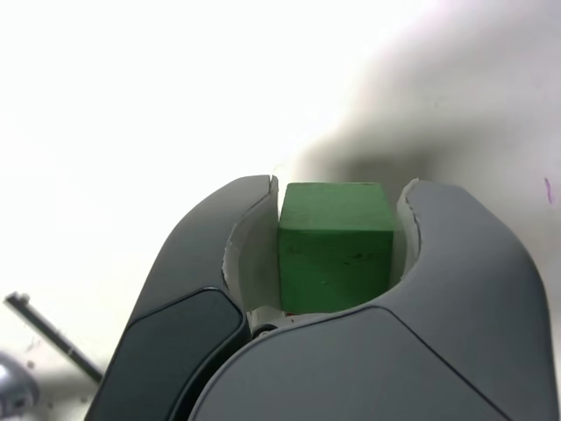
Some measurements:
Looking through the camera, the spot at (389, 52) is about nineteen centimetres away.
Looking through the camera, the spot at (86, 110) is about twenty-three centimetres away.
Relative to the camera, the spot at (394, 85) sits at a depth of twenty centimetres.
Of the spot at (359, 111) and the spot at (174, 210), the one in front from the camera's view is the spot at (359, 111).
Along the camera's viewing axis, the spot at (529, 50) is eighteen centimetres out.
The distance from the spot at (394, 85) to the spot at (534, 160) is ten centimetres.
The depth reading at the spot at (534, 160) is twenty-one centimetres.
